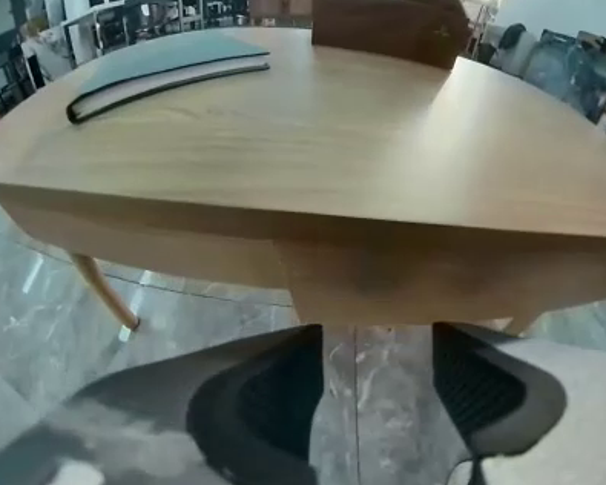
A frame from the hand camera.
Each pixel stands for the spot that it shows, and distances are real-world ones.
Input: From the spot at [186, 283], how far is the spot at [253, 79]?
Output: 51.5 cm
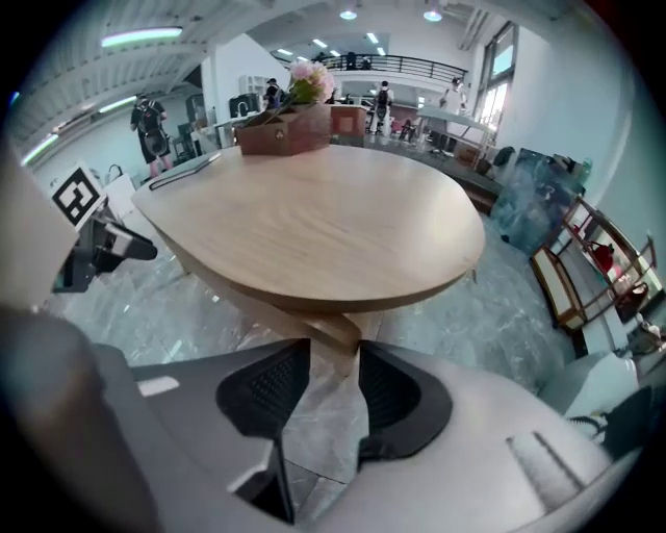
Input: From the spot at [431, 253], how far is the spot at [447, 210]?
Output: 9.1 cm
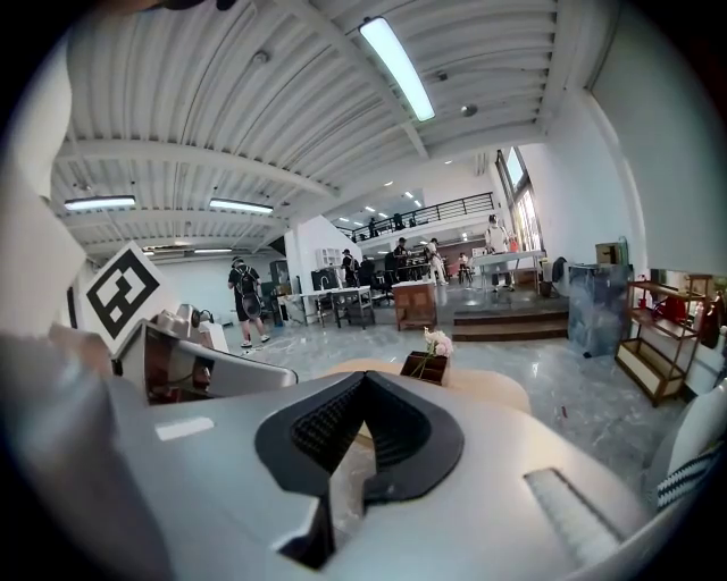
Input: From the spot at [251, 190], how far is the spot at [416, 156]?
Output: 280.9 cm
